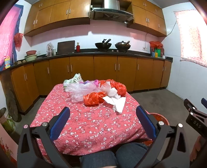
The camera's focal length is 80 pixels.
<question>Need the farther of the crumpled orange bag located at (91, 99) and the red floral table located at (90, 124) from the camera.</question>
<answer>crumpled orange bag</answer>
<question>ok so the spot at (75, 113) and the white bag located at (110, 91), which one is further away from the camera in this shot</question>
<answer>white bag located at (110, 91)</answer>
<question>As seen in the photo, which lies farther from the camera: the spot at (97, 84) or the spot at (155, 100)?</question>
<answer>spot at (155, 100)</answer>
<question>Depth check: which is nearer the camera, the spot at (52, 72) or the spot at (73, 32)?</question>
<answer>spot at (52, 72)</answer>
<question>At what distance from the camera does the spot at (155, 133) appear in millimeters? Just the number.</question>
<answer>54</answer>
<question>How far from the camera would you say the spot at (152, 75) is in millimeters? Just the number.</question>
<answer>1443</answer>
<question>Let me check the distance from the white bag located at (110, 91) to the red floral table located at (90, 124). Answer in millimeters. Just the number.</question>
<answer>198</answer>
